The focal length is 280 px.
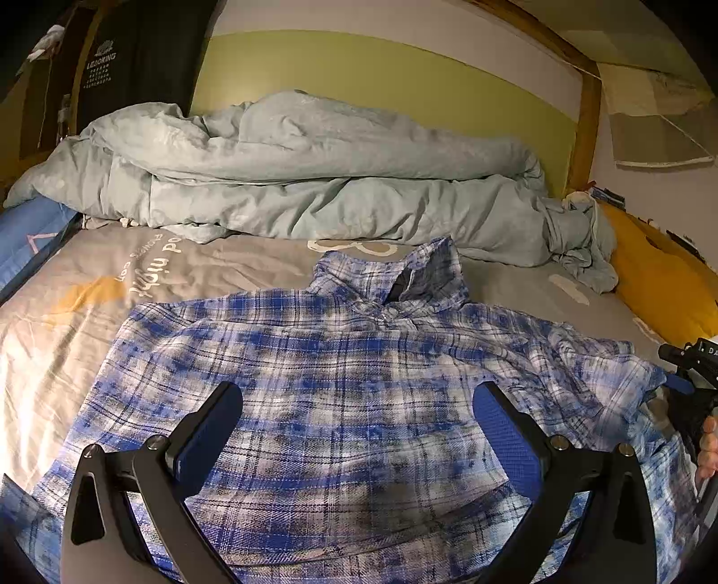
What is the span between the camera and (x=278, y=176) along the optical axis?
1.383ft

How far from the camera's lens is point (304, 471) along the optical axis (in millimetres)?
146

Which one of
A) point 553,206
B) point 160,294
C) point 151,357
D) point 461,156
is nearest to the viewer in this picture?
point 151,357

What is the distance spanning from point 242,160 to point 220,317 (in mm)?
285

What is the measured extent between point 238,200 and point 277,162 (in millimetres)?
91

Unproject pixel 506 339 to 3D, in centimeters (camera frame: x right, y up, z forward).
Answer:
(17.8, -4.4, 29.8)

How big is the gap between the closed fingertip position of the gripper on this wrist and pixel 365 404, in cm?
8.6

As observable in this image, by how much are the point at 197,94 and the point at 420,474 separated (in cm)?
102.6

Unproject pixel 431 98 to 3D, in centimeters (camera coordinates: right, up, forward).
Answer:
(23.2, 65.3, 68.1)

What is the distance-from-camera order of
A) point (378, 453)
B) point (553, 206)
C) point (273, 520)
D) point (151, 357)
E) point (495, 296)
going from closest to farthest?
point (273, 520)
point (378, 453)
point (151, 357)
point (495, 296)
point (553, 206)

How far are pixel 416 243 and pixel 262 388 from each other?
1.262 ft

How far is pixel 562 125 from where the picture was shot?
74.0cm

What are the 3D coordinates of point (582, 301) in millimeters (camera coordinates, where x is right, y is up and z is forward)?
(478, 2, 449)

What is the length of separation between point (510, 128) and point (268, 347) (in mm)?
1062

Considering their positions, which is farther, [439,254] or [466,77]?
[466,77]

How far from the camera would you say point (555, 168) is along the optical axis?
33.51 inches

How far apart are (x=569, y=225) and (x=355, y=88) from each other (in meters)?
0.745

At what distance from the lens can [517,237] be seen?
52.1 cm

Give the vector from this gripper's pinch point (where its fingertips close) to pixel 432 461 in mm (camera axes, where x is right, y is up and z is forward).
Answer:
(47, -66, 19)

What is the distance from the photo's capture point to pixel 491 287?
42.0 centimetres

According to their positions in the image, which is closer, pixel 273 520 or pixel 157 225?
pixel 273 520

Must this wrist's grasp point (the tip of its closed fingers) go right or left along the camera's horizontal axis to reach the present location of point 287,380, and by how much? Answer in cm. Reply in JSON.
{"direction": "left", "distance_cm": 5.8}

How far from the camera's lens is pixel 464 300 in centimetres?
33.2

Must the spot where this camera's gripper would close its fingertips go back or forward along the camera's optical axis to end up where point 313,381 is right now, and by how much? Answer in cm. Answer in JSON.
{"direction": "forward", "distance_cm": 8.5}

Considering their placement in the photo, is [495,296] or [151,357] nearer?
[151,357]

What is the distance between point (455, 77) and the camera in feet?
2.111

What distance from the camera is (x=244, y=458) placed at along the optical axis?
14.7cm
